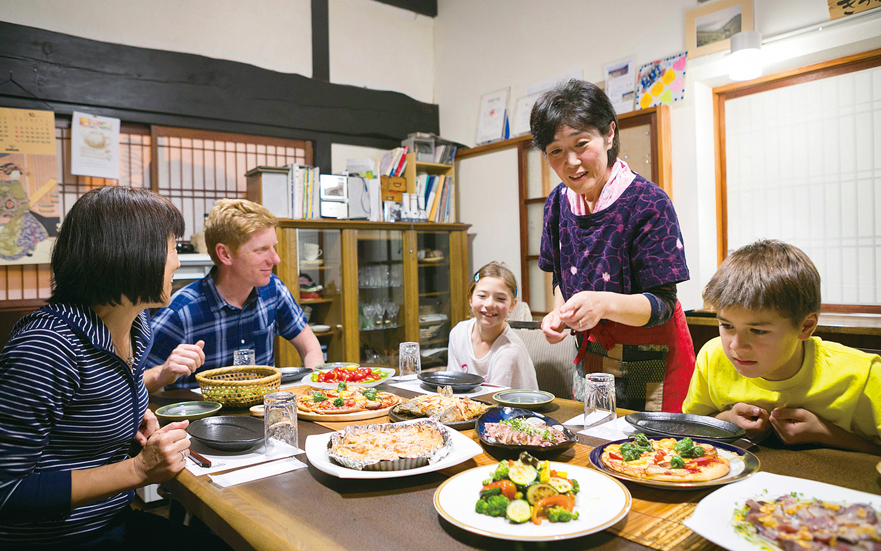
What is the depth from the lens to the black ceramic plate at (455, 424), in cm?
138.7
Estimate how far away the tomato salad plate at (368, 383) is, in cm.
189.3
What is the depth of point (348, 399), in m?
1.57
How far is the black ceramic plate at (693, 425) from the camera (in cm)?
122.4
